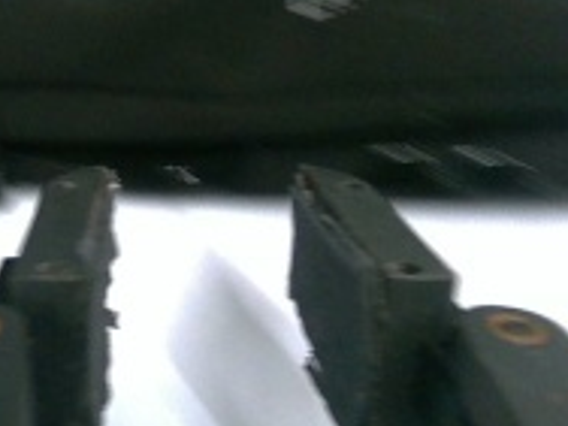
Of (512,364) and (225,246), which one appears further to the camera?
(225,246)

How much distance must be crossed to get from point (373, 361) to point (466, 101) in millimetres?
80

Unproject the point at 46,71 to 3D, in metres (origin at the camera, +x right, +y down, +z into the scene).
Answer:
(-0.049, -0.030, 0.129)

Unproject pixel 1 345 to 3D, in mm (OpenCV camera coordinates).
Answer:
(-29, 14, 64)

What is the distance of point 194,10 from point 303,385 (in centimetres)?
7.7

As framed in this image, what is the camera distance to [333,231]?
0.087m

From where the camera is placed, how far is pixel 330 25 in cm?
14.0

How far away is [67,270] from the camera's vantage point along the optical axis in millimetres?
72

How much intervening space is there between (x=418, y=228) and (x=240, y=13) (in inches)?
2.25

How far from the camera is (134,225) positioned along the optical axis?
13.4 centimetres

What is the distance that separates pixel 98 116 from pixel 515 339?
0.092 meters

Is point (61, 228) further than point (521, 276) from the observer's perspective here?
No

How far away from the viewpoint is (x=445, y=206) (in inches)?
5.70

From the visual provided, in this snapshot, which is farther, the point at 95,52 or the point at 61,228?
the point at 95,52

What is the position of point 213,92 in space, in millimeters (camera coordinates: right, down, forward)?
(-15, -25, 136)

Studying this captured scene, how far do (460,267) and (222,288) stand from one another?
0.154 feet

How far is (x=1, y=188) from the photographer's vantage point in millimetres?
132

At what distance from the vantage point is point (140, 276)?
12.9cm

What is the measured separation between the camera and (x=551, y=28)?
14.4 cm

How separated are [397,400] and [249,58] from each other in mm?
82

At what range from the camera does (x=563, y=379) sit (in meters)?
0.068
